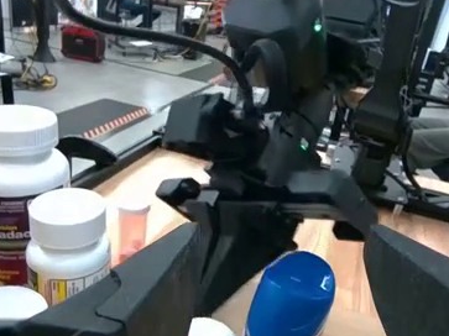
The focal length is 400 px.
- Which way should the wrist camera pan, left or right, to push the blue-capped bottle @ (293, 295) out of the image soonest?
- left
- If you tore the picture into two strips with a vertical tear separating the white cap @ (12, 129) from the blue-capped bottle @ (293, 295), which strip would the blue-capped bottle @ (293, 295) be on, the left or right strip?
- right
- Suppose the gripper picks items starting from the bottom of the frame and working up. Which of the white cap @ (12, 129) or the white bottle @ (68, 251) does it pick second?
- the white cap
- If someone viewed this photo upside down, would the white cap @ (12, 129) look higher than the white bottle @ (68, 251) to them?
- no
